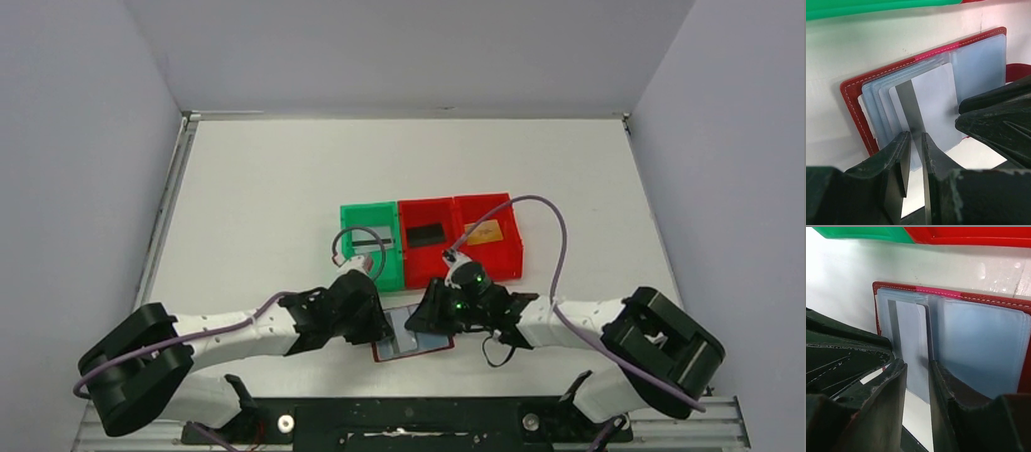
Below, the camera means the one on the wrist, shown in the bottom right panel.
What's the depth of the surface at (955,266) in this frame in cm? -> 13.1 cm
If I'm looking through this camera, how far away is the pocket leaf at (910,334) in cm? -> 16.8 cm
What's the 3D distance the surface at (870,302) to the pocket leaf at (910,334) in cm? -> 7.4 cm
Give the 3D distance separating the surface at (915,388) and the surface at (946,329). (Unit: cm) -> 7.2 cm
Work out which of the surface at (834,231) and the surface at (911,402) is closer to the camera. -> the surface at (834,231)
Which of the surface at (911,274) or the surface at (870,302) is the shorter distance from the camera? -> the surface at (911,274)
